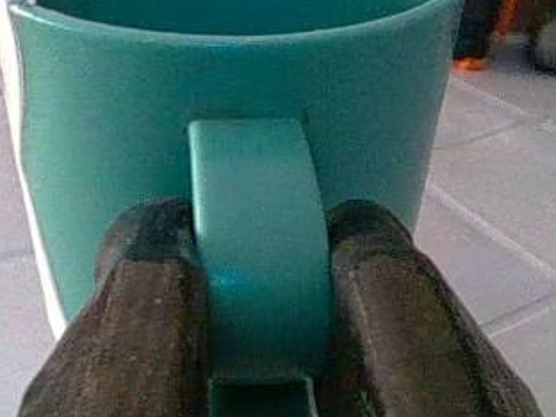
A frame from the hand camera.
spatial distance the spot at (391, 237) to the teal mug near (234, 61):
3.0cm
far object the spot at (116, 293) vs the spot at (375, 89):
The spot at (375, 89)
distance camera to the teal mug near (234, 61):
9.3cm
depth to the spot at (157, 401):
6.0cm
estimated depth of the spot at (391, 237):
8.5cm
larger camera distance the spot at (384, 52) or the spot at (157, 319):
The spot at (384, 52)
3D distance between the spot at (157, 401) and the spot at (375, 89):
6.0cm
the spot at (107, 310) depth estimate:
7.0cm
